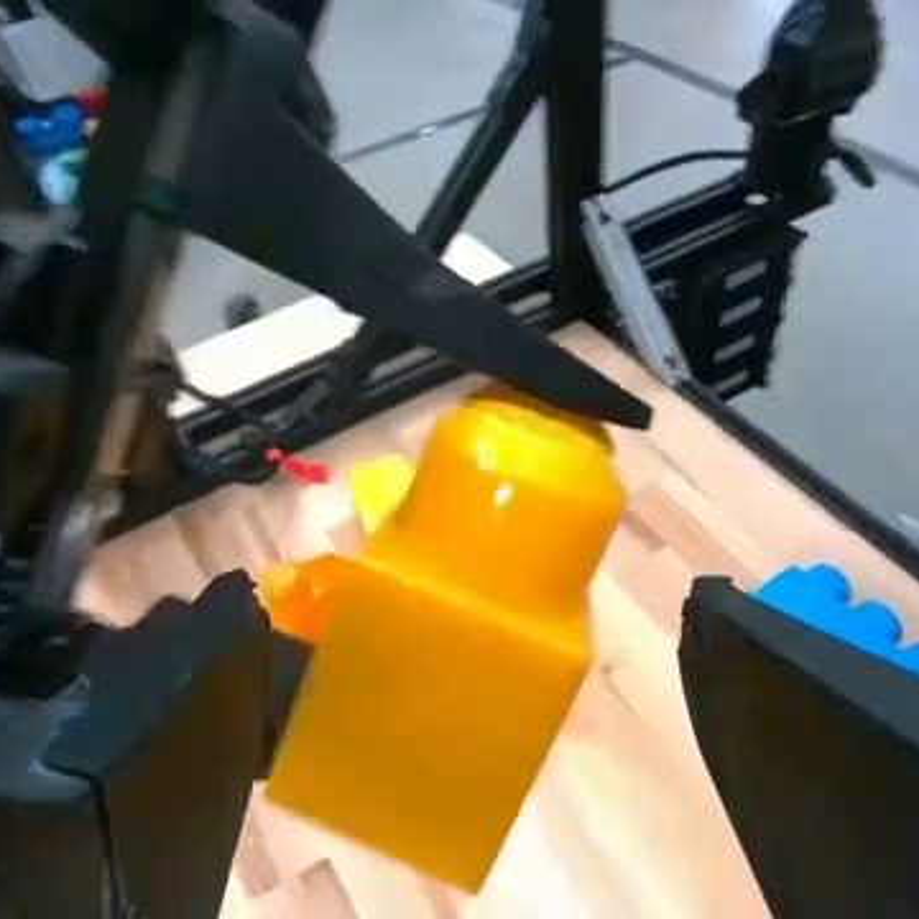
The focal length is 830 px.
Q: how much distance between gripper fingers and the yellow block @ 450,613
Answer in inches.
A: 0.3 in
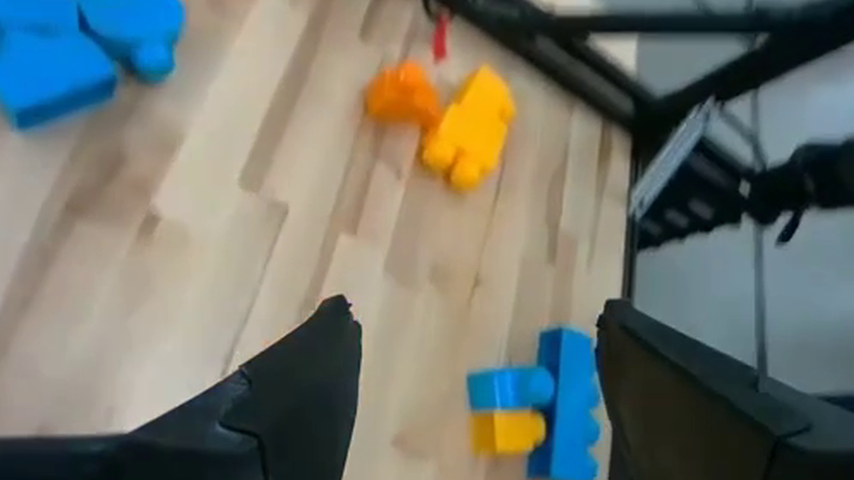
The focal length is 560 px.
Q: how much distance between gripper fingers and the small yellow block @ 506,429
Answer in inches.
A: 14.0 in
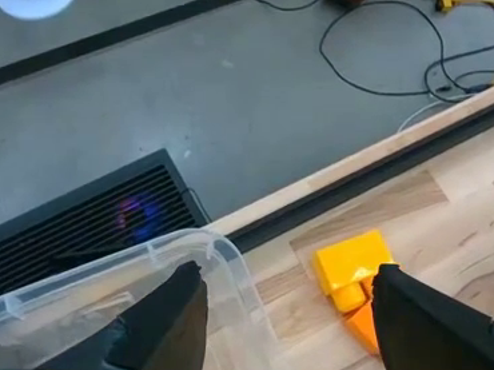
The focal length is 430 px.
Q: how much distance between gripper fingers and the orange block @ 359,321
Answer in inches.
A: 11.2 in
